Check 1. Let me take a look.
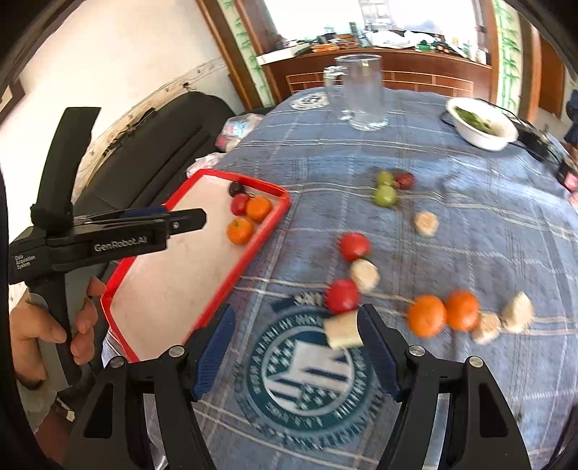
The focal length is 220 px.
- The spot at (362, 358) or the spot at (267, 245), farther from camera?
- the spot at (267, 245)
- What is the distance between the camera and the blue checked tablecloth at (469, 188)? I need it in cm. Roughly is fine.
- 23 centimetres
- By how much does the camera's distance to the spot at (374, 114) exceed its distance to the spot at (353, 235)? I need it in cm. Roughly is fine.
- 12 centimetres
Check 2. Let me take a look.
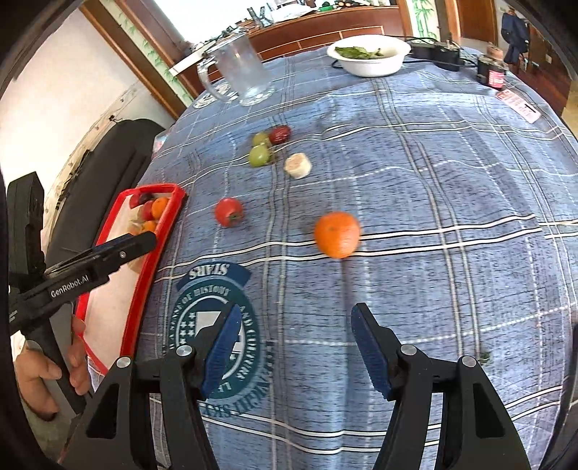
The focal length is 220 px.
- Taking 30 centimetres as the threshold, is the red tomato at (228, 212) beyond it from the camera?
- no
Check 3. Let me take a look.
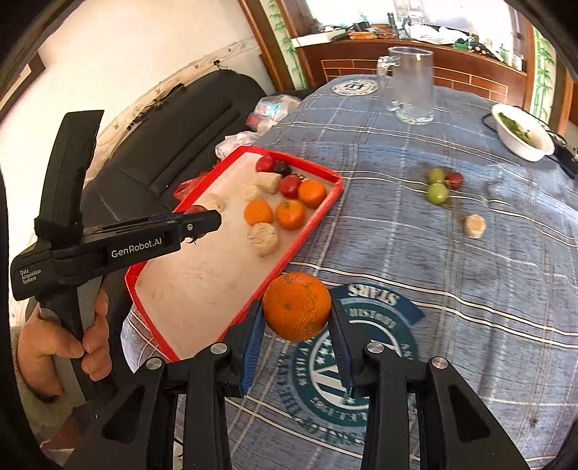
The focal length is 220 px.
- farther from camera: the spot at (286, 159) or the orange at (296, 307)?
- the spot at (286, 159)
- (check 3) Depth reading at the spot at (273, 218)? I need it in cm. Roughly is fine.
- 29 centimetres
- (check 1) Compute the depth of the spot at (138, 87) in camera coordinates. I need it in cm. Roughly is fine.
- 76 centimetres
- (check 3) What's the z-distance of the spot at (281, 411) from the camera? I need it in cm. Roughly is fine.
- 17 centimetres
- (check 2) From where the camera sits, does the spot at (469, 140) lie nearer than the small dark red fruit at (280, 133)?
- yes
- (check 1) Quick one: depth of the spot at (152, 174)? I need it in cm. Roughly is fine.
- 84 centimetres
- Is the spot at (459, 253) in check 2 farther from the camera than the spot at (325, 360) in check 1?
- no
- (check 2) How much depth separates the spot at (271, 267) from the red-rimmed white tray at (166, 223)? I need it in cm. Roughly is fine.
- 6 centimetres
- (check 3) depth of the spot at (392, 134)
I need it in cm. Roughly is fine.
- 32 centimetres
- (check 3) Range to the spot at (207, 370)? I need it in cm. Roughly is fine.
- 6 centimetres
